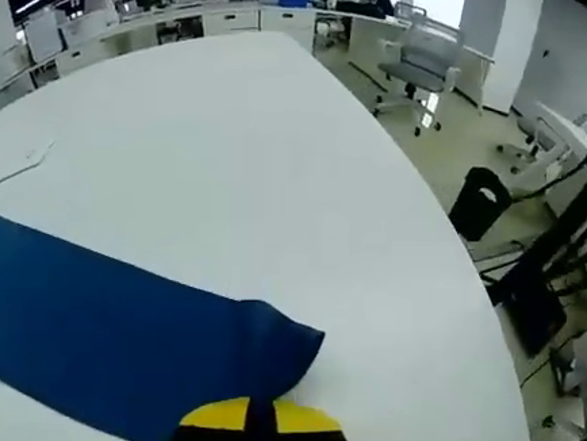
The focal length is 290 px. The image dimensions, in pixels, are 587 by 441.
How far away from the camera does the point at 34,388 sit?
98 mm

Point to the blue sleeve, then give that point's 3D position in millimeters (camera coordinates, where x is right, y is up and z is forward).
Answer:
(127, 338), at (-93, -65, 130)

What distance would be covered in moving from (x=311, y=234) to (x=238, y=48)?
1.846 feet

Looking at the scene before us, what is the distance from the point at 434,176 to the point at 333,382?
182.2 cm

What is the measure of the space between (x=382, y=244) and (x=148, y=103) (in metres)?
0.36

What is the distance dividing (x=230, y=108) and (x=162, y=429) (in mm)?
325

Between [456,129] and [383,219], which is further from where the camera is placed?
[456,129]

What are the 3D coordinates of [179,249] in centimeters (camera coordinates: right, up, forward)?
(-7.7, -1.9, 18.1)

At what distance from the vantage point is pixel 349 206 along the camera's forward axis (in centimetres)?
21.4

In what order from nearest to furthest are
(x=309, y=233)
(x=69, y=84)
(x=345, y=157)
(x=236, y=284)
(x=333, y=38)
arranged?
(x=236, y=284)
(x=309, y=233)
(x=345, y=157)
(x=69, y=84)
(x=333, y=38)

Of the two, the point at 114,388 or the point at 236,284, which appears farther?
the point at 236,284

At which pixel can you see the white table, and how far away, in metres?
(256,149), 0.256 metres

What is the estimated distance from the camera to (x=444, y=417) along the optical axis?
0.12m

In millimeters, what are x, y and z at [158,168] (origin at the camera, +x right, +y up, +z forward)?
(-121, 51, 238)

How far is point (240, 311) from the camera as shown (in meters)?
0.14

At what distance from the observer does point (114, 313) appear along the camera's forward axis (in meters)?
0.14

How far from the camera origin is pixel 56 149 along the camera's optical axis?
286 millimetres

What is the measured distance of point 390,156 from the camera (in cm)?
26.4

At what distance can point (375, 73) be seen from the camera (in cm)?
253.5
